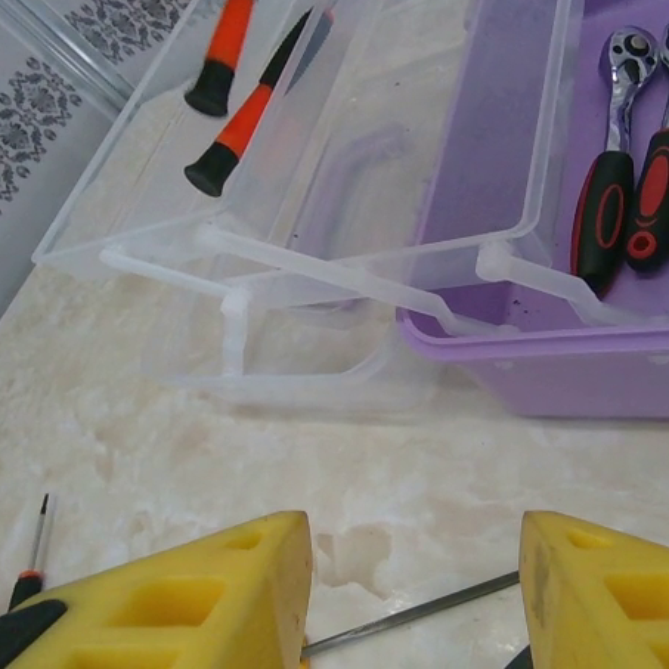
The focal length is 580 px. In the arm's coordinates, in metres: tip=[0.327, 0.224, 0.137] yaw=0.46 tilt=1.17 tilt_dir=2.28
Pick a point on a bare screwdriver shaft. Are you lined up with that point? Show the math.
Bare screwdriver shaft: at (486, 588)
Where the gripper would land if lowered straight down: (618, 641)
Error right in the picture ≈ -0.041 m
Error up in the picture ≈ 0.020 m
Picture right, in the arm's axes = (cos(yaw), sin(yaw)) = (cos(0.46), sin(0.46)) = (0.896, 0.444)
Picture up, in the arm's axes = (-sin(yaw), cos(yaw)) = (-0.444, 0.896)
Move = error right × picture right + error up × picture up = -0.041 × (0.896, 0.444) + 0.020 × (-0.444, 0.896) = (-0.046, 0.000) m
New position = tip + move = (0.327, 0.224) + (-0.046, 0.000) = (0.281, 0.224) m
Distance to move = √((-0.046)² + 0.000²) = 0.046 m
Lined up (within 0.02 m)? 0.046 ≥ 0.02, so no
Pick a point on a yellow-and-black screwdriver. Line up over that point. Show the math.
Yellow-and-black screwdriver: at (30, 584)
Where the gripper would land if lowered straight down: (618, 641)
Error right in the picture ≈ -0.319 m
Error up in the picture ≈ 0.052 m
Picture right, in the arm's axes = (cos(yaw), sin(yaw)) = (cos(0.46), sin(0.46)) = (0.896, 0.444)
Picture up, in the arm's axes = (-sin(yaw), cos(yaw)) = (-0.444, 0.896)
Move = error right × picture right + error up × picture up = -0.319 × (0.896, 0.444) + 0.052 × (-0.444, 0.896) = (-0.309, -0.095) m
New position = tip + move = (0.327, 0.224) + (-0.309, -0.095) = (0.018, 0.129) m
Distance to move = √((-0.309)² + (-0.095)²) = 0.323 m
Lined up before the move (within 0.02 m)? 0.323 ≥ 0.02, so no
